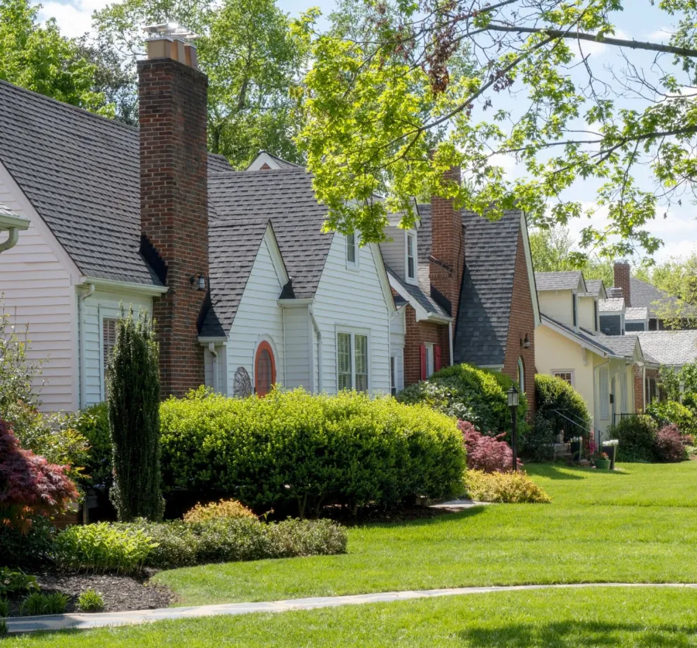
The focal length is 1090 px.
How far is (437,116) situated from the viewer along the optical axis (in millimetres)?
13602

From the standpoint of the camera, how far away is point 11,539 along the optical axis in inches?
443

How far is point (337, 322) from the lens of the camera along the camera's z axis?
22.7m

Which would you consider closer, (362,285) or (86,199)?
(86,199)

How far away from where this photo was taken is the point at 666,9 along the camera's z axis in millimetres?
12820

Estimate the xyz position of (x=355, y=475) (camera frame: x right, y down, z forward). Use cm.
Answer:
(11, 222, 1594)

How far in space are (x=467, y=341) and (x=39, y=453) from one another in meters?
18.4

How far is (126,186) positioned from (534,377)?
56.5 feet

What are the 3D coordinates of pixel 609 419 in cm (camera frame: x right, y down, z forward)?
(985, 360, 4119)

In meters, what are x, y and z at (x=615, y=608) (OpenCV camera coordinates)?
(2.25, 2.41, 9.20)

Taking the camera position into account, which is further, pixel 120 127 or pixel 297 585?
pixel 120 127

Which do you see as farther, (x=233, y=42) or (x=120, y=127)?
(x=233, y=42)

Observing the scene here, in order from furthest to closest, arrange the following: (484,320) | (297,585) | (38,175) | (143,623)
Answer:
(484,320) → (38,175) → (297,585) → (143,623)

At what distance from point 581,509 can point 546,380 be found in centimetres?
1630

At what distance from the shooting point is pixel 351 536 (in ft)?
48.1

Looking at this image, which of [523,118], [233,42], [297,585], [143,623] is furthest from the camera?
[233,42]

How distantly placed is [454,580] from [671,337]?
48.0 m

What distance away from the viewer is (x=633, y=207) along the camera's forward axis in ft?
43.8

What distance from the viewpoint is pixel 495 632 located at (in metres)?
8.25

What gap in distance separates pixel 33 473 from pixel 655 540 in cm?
815

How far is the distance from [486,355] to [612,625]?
21.9m

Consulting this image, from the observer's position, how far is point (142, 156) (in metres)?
18.5

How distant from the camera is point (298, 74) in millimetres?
46125
